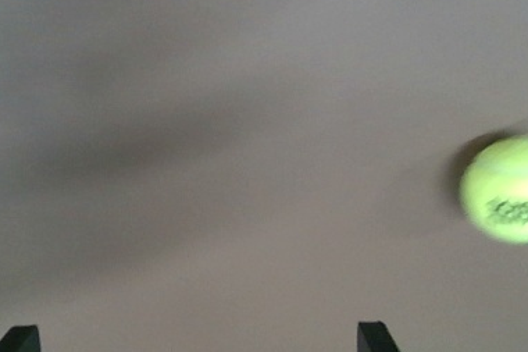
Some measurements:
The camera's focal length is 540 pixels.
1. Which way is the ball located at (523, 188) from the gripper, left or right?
Right
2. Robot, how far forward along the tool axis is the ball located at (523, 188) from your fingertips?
0.17 metres
